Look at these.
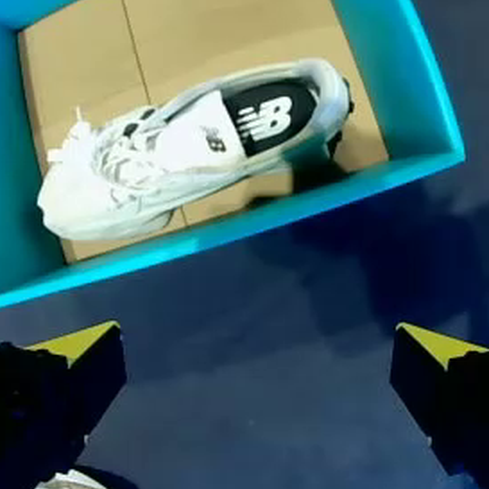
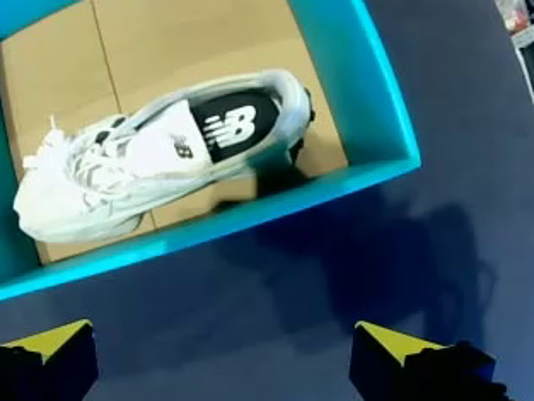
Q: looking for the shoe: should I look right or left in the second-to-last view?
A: left
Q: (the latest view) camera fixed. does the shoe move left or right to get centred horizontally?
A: right
